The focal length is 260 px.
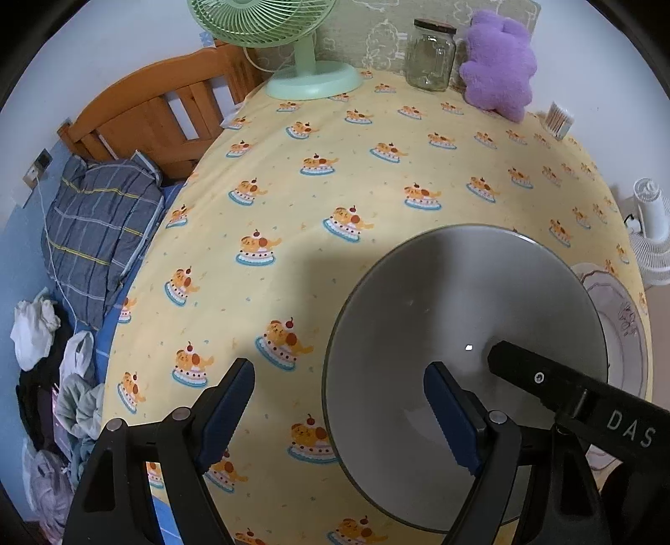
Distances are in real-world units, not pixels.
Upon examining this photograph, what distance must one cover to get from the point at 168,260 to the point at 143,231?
0.561m

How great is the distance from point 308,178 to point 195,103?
0.537 m

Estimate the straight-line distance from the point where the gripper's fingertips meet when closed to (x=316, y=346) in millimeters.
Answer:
57

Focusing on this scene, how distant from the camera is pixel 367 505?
139 millimetres

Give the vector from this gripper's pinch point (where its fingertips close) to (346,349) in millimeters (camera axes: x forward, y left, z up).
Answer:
(-30, -4, 12)

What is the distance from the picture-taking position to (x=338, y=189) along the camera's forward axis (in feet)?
0.784

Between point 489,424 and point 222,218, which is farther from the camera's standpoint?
point 222,218

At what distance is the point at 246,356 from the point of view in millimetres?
184

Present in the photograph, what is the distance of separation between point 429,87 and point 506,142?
170 millimetres

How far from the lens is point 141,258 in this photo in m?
0.588

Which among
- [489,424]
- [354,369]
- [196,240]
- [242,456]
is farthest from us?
[196,240]

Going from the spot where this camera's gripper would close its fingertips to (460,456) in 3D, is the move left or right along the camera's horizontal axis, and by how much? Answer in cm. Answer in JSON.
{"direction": "right", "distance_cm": 4.1}

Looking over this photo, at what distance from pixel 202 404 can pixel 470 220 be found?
0.834 feet

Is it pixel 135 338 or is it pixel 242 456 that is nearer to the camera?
pixel 242 456

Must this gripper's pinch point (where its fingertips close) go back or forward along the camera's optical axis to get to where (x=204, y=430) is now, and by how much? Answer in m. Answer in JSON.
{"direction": "back", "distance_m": 0.067}

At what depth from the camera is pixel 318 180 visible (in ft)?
0.805

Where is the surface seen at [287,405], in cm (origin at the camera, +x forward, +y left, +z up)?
(17.0, 3.6, -8.1)

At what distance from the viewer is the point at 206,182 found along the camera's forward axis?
25.4 centimetres

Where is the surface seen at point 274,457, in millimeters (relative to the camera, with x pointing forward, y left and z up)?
(156, 46, -119)

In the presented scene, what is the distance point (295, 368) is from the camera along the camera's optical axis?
0.591 feet

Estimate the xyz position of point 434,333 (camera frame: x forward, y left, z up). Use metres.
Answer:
(0.133, -0.053, -0.022)

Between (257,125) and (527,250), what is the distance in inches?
14.03

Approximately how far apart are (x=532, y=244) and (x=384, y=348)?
0.087 meters

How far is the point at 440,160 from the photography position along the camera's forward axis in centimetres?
25.4

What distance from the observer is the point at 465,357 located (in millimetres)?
134

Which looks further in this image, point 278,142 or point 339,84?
point 339,84

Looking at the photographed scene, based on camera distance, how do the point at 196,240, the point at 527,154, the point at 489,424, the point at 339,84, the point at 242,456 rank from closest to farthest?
the point at 489,424
the point at 242,456
the point at 196,240
the point at 527,154
the point at 339,84
